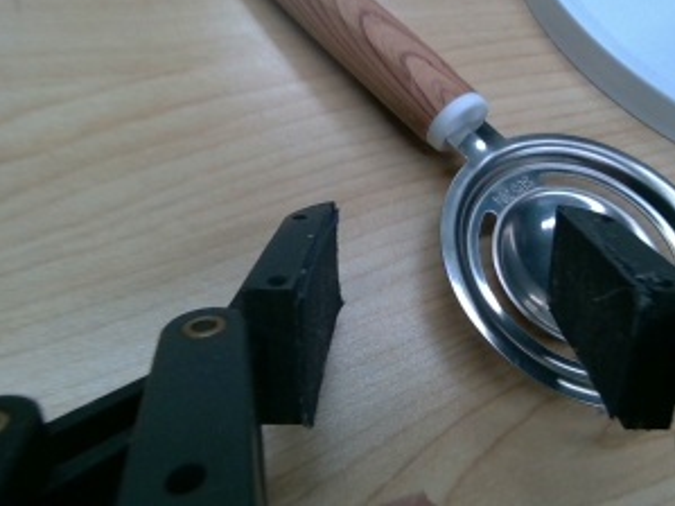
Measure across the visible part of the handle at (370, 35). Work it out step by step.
Physical span ~ 1.9 cm
Endpoints: (344, 64), (391, 14)
Apparent span = sqrt((391 - 344)**2 + (64 - 14)**2) = 69 px
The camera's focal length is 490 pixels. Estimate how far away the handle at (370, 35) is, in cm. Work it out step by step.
Distance = focal length * physical span / apparent span = 490 * 1.9 / 69 = 13.5 cm
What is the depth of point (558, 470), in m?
0.103
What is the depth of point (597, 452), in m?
0.106
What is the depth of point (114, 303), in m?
0.104
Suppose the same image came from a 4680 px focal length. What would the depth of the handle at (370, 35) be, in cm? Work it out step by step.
Distance = focal length * physical span / apparent span = 4680 * 1.9 / 69 = 128.9 cm
